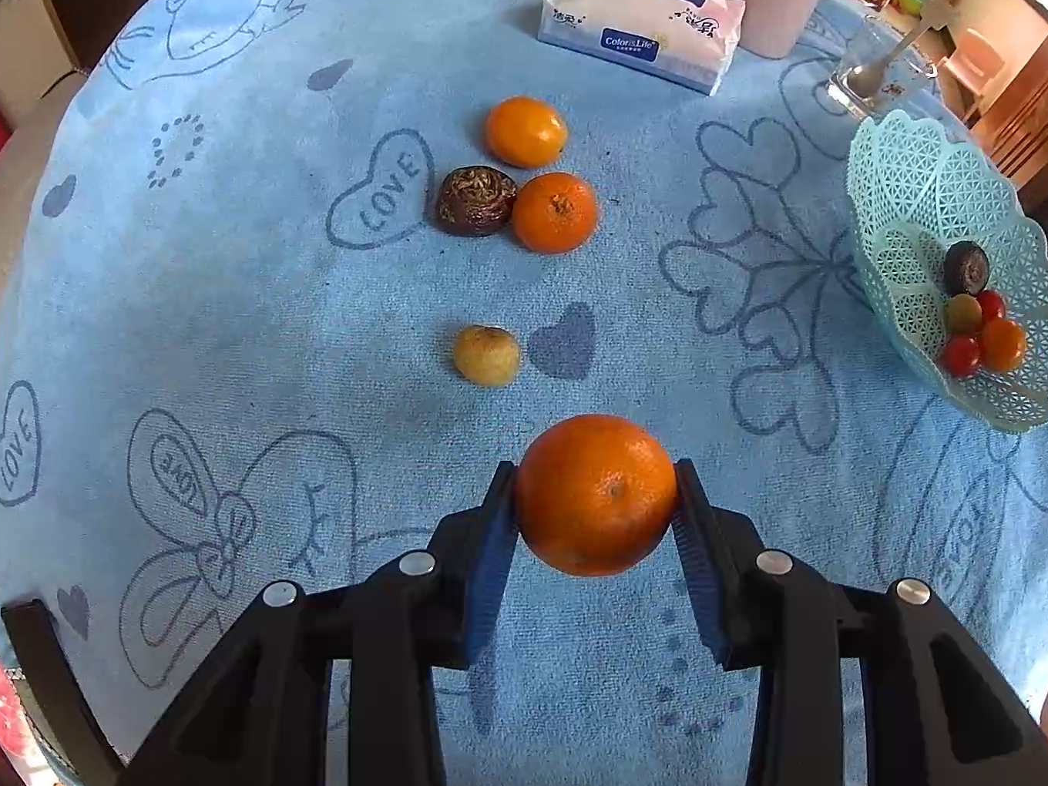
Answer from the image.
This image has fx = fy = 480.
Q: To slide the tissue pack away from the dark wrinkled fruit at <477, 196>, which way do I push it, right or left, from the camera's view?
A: Right.
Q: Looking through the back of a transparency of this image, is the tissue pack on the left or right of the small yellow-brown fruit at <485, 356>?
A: Left.
